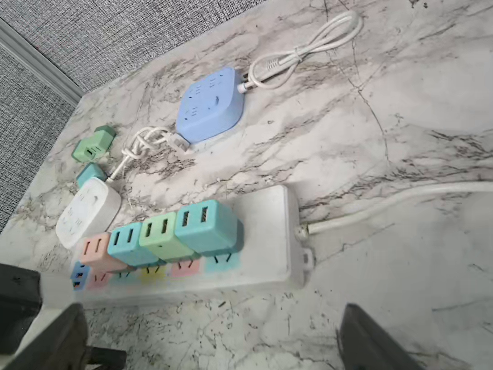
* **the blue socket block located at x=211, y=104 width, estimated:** 10.3 centimeters.
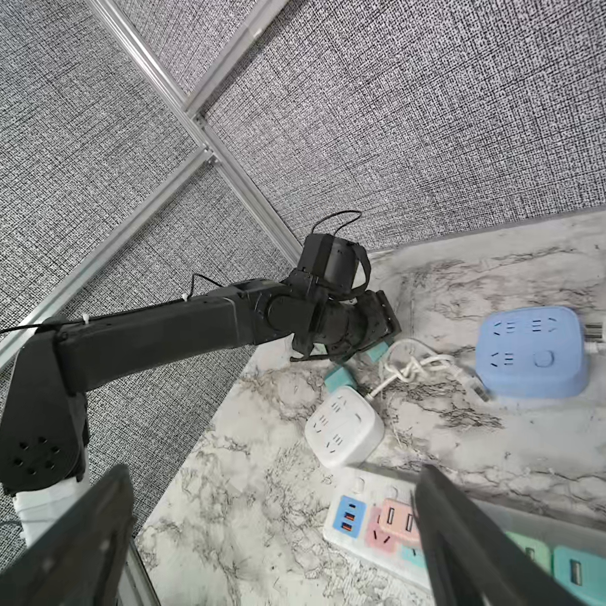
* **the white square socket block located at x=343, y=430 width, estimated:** 10.0 centimeters.
